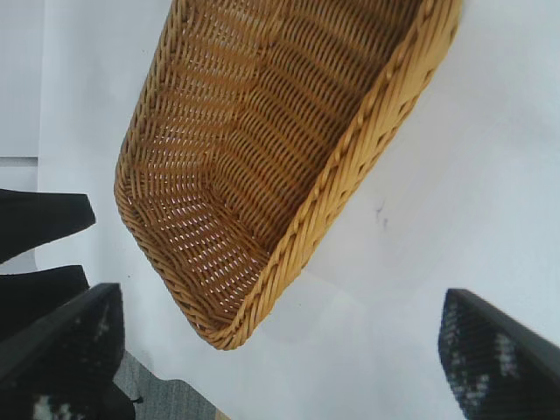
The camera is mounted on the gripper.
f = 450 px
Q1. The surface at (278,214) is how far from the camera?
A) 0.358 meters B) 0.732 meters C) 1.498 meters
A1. A) 0.358 meters

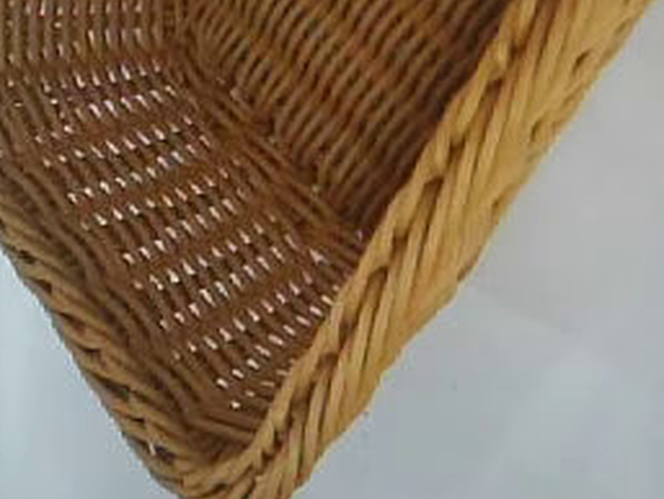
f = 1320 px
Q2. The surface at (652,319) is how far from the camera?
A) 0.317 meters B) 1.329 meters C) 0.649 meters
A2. A) 0.317 meters

